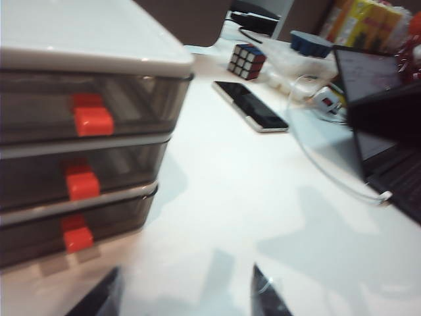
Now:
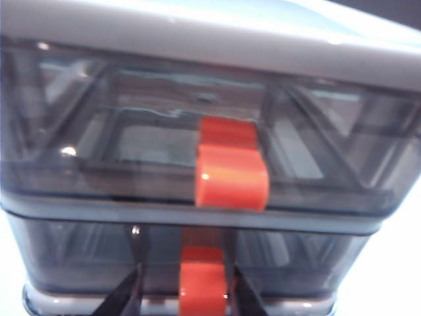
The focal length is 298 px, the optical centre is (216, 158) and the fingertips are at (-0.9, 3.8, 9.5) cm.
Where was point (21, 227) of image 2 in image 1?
out of view
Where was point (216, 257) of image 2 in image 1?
[88, 168]
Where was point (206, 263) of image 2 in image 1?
[82, 173]
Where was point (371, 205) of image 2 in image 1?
[164, 127]
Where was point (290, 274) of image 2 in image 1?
[131, 172]
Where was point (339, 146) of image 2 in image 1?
[147, 99]
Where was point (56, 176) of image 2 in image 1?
out of view
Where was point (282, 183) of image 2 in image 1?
[118, 123]
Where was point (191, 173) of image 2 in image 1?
[68, 123]
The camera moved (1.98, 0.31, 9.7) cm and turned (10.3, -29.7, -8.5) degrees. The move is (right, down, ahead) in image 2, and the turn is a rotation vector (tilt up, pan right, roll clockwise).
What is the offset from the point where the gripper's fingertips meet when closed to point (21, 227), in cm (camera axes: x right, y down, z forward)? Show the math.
Match in image 1: out of view, so can't triangulate
Estimated depth: about 9.3 cm
Right of the camera = (x - centre x) * depth / focal length = (21 - 216) * 9.3 / 298 = -6.1 cm
Down from the camera = (y - centre y) * depth / focal length = (227 - 158) * 9.3 / 298 = 2.2 cm
From the fingertips = (right, down, depth) - fingertips = (-6.1, 2.2, 9.3) - (-0.9, 3.8, 9.5) = (-5.2, -1.6, -0.2) cm
Would closing now pinch that exact spot? no
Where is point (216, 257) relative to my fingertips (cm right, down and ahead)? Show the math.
Match in image 1: (88, 168)
Lens distortion: small
Corrected for the turn = (88, 168) rotated by (-10.3, 29.7, 8.5) degrees = (245, 214)
Parallax in y = 214 - 257 = -43 px
Pixels from centre = 214 - 158 = 56 px
Depth = (focal length * move down - pixels from centre * move ahead) / parallax = (298 * 0.31 - 56 * 9.7) / (-43) = (92.38 - 543.2) / (-43) = -450.82 / (-43) = 10.5 cm
Right of the camera = (x - centre x) * depth / focal length = (216 - 216) * 10.5 / 298 = 0.0 cm
Down from the camera = (y - centre y) * depth / focal length = (257 - 158) * 10.5 / 298 = 3.5 cm
From the fingertips = (right, down, depth) - fingertips = (0.0, 3.5, 10.5) - (-0.9, 3.8, 9.5) = (0.9, -0.3, 1.0) cm
Would closing now pinch that exact spot? maybe
